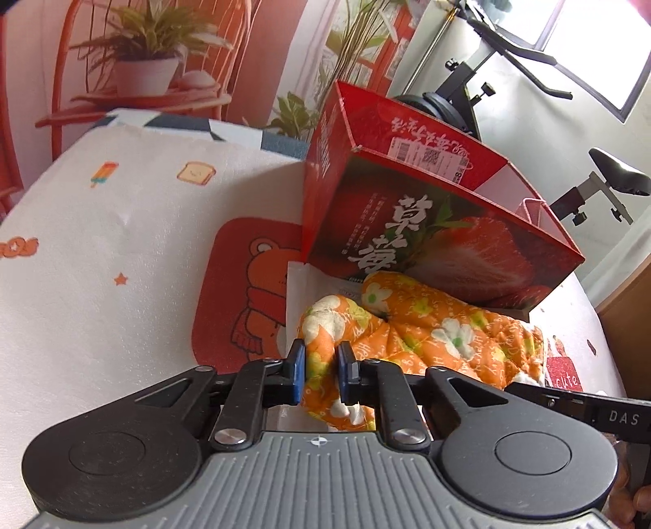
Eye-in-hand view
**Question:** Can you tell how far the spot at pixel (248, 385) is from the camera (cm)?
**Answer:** Estimated at 8.4 cm.

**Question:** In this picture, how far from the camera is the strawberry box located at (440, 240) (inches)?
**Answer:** I'd say 9.5 in.

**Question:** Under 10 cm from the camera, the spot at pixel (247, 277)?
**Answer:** nope

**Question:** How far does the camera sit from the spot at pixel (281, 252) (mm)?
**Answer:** It's roughly 288 mm from the lens.

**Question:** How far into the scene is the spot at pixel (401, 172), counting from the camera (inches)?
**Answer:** I'd estimate 7.7 in.

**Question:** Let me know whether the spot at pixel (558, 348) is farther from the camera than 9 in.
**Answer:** yep

